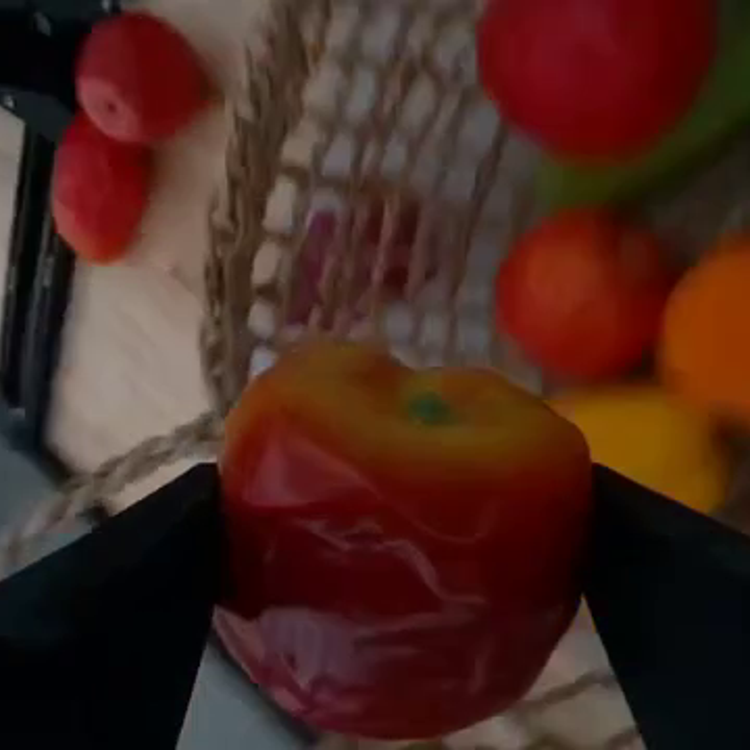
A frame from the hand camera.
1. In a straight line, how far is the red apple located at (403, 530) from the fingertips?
The fingertips are 1.1 inches from the red apple located at (403, 530).
